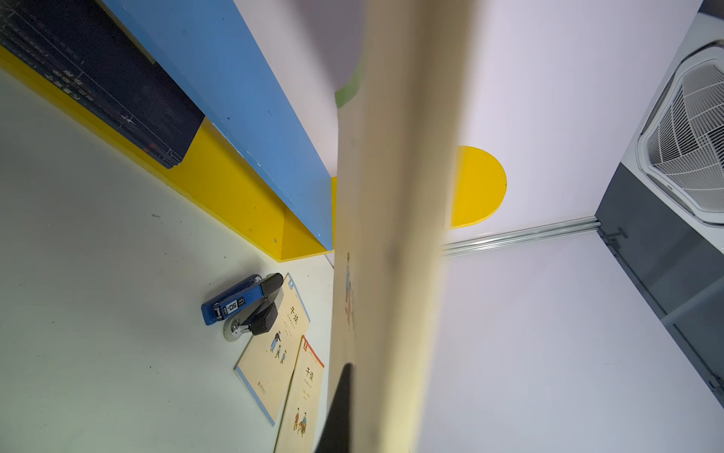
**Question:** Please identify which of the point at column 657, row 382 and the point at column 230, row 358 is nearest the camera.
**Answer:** point at column 230, row 358

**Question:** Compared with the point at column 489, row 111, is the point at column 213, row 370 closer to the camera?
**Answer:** Yes.

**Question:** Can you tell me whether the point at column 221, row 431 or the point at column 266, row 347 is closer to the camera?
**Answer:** point at column 221, row 431

